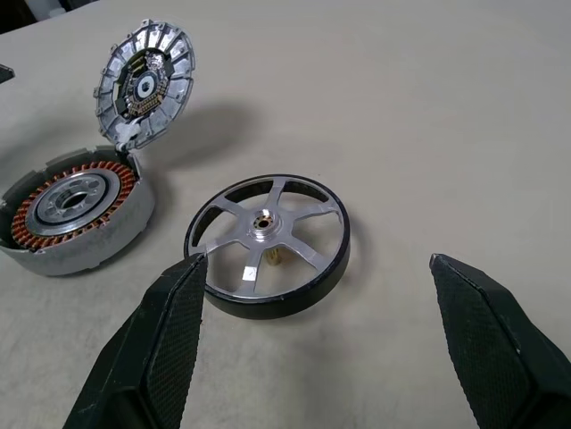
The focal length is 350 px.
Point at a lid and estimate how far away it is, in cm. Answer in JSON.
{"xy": [141, 93], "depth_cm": 23.0}
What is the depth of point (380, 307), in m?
0.152
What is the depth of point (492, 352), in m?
0.073
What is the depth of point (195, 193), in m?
0.225
